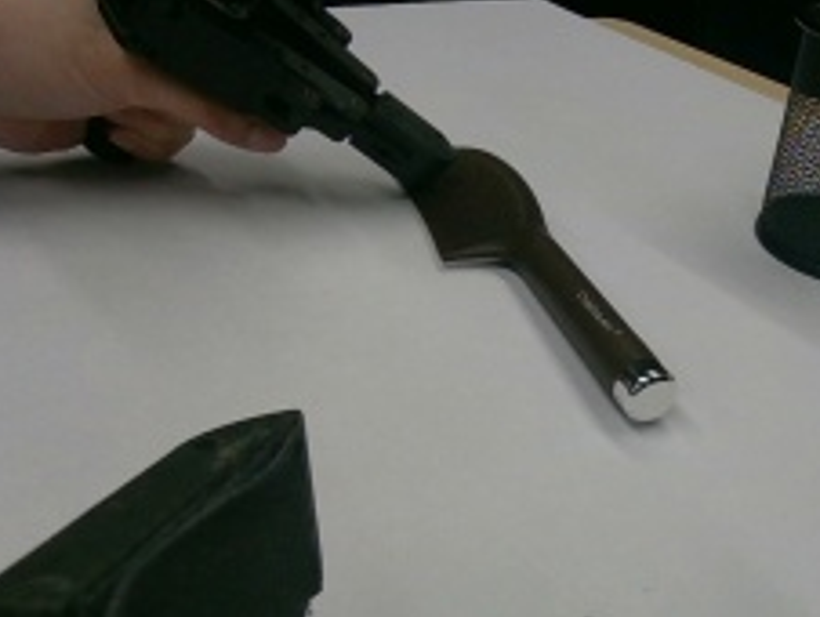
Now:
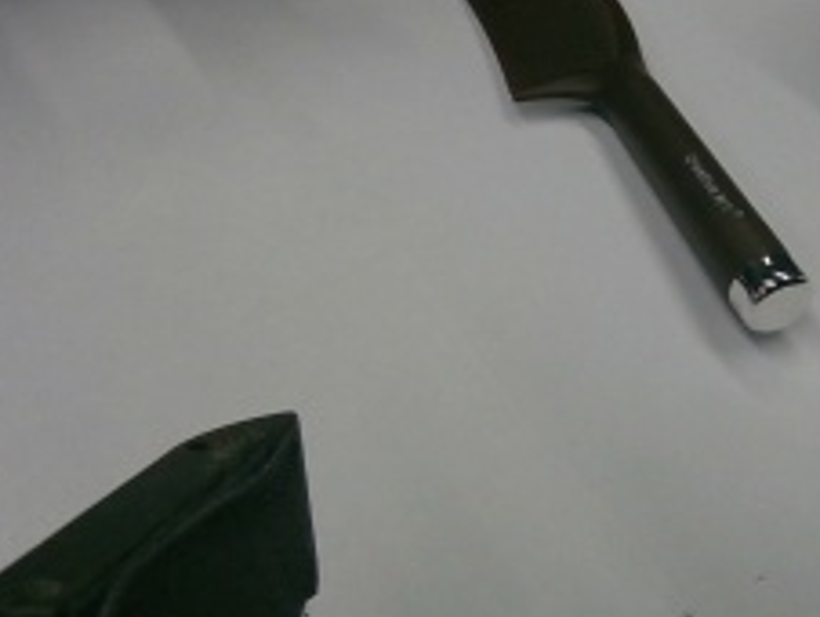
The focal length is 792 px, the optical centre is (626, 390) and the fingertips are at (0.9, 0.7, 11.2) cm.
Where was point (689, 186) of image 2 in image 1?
[580, 314]
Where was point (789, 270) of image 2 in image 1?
[658, 370]
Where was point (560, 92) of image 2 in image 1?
[480, 253]
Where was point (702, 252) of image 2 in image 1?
[591, 361]
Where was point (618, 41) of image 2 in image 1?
[527, 214]
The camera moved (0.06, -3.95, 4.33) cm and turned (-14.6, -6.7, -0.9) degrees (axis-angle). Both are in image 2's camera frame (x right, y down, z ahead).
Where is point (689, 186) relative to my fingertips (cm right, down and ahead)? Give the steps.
Match in image 1: (580, 314)
Lens distortion: small
Without the rotation = (580, 314) rotated by (14.6, 6.7, 0.9) degrees = (676, 100)
Shift in y = 100 - 186 = -86 px
Pixels from centre = 100 - 390 = -290 px
Depth = (focal length * move down - pixels from centre * move ahead) / shift = (792 * (-3.95) - (-290) * 4.33) / (-86) = (-3128.4 - (-1255.7)) / (-86) = -1872.7 / (-86) = 21.8 cm
Right of the camera = (x - centre x) * depth / focal length = (689 - 626) * 21.8 / 792 = 1.7 cm
Down from the camera = (y - centre y) * depth / focal length = (186 - 390) * 21.8 / 792 = -5.6 cm
Offset = (right, down, depth) - fingertips = (1.7, -5.6, 21.8) - (0.9, 0.7, 11.2) = (0.8, -6.3, 10.6) cm
Would the fingertips close on that exact spot? no
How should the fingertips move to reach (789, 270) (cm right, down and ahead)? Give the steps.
Match in image 1: (658, 370)
Lens distortion: small
Without the rotation = (658, 370) rotated by (14.6, 6.7, 0.9) degrees = (757, 162)
Shift in y = 162 - 270 = -108 px
Pixels from centre = 162 - 390 = -228 px
Depth = (focal length * move down - pixels from centre * move ahead) / shift = (792 * (-3.95) - (-228) * 4.33) / (-108) = (-3128.4 - (-987.24)) / (-108) = -2141.16 / (-108) = 19.8 cm
Right of the camera = (x - centre x) * depth / focal length = (789 - 626) * 19.8 / 792 = 4.1 cm
Down from the camera = (y - centre y) * depth / focal length = (270 - 390) * 19.8 / 792 = -3.0 cm
Offset = (right, down, depth) - fingertips = (4.1, -3.0, 19.8) - (0.9, 0.7, 11.2) = (3.2, -3.7, 8.6) cm
Would the fingertips close on that exact spot? no
